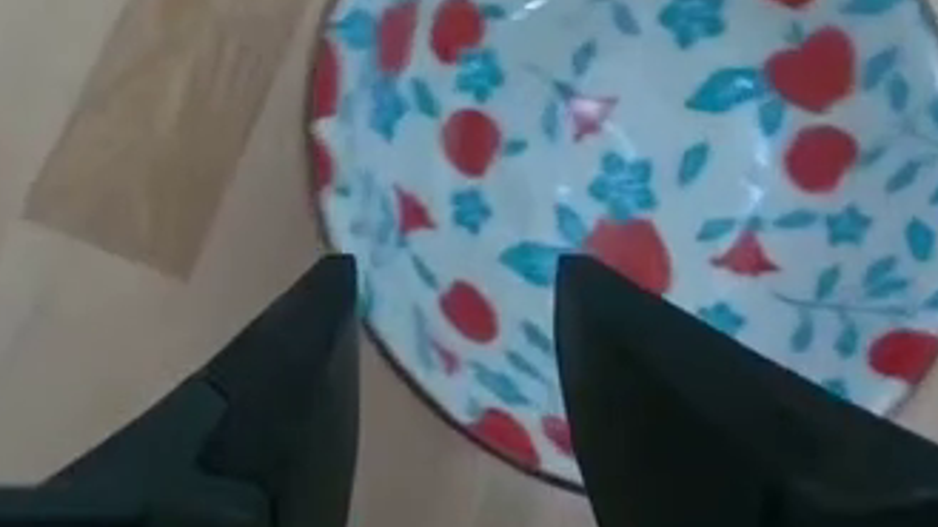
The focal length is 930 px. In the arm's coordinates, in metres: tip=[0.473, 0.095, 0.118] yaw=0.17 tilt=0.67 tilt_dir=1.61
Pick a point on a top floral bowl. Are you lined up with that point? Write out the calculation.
Top floral bowl: pixel (634, 81)
Going straight down, the gripper lands at: (409, 327)
Gap right in the image: about 0.056 m
Gap up in the image: about 0.057 m
Image right, in the arm's axes = (cos(yaw), sin(yaw)) = (cos(0.17), sin(0.17)) = (0.986, 0.169)
Image up, in the arm's axes = (-sin(yaw), cos(yaw)) = (-0.169, 0.986)
Move = gap right * image right + gap up * image up = 0.056 * (0.986, 0.169) + 0.057 * (-0.169, 0.986) = (0.046, 0.066) m
Goal = tip + move = (0.473, 0.095) + (0.046, 0.066) = (0.519, 0.161) m
Length of the move = sqrt(0.046^2 + 0.066^2) = 0.080 m
Lined up (within 0.02 m)? 0.080 >= 0.02, so no
